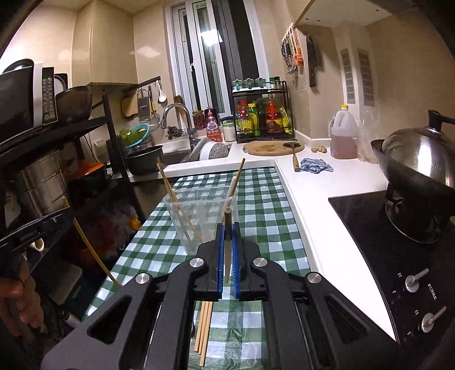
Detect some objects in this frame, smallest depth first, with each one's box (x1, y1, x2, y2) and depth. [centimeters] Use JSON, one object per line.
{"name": "clear plastic container", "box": [164, 186, 239, 255], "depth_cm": 34.7}
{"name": "blue cloth", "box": [300, 158, 334, 174], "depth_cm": 60.1}
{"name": "clear plastic jug", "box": [328, 105, 359, 159], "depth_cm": 62.8}
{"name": "round wooden cutting board", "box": [243, 140, 305, 156], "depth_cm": 90.3}
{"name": "black spice rack", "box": [230, 81, 295, 143], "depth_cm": 111.3}
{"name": "silver faucet", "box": [160, 103, 200, 151], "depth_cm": 123.7}
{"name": "pink soap bottle", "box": [206, 111, 222, 142], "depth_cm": 126.6}

